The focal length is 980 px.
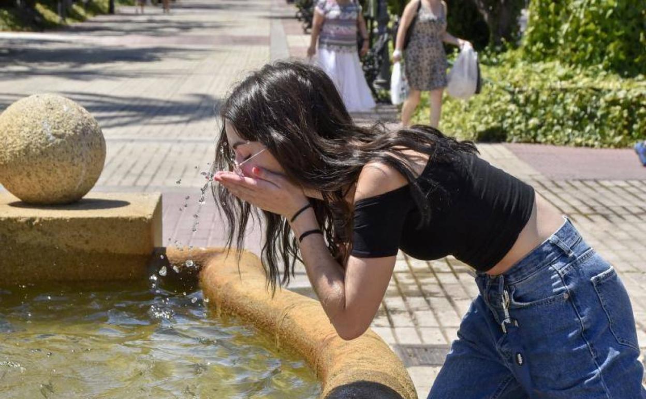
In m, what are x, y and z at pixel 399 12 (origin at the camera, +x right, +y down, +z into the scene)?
(1.33, -3.23, 16.86)

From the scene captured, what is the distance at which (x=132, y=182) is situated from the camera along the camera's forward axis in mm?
8508

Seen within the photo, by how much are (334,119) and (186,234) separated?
14.2 ft

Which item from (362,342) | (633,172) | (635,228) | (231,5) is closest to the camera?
(362,342)

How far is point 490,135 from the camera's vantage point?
1106 cm

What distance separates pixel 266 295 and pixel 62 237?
4.10 feet

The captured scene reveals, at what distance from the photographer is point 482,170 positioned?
102 inches

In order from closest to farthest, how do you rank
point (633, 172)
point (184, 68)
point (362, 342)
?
point (362, 342)
point (633, 172)
point (184, 68)

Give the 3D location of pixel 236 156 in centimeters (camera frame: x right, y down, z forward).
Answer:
(-24, -12, 268)

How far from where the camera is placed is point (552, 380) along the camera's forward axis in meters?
2.52

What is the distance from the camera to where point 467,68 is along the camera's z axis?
994cm

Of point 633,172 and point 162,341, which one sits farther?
point 633,172

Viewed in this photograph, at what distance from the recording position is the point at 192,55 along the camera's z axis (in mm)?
23438

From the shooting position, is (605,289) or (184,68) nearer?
(605,289)

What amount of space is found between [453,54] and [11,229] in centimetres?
1211

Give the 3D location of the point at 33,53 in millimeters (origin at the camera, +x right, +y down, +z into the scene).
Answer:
(-6838, -3453, 23047)

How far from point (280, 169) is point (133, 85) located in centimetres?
1463

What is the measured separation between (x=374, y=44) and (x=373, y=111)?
2540mm

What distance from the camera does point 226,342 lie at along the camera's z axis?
13.8ft

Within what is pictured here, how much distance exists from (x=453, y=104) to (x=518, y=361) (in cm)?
965

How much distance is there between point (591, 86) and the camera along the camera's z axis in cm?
1058

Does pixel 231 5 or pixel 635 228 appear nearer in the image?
pixel 635 228

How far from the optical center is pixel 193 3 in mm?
58156
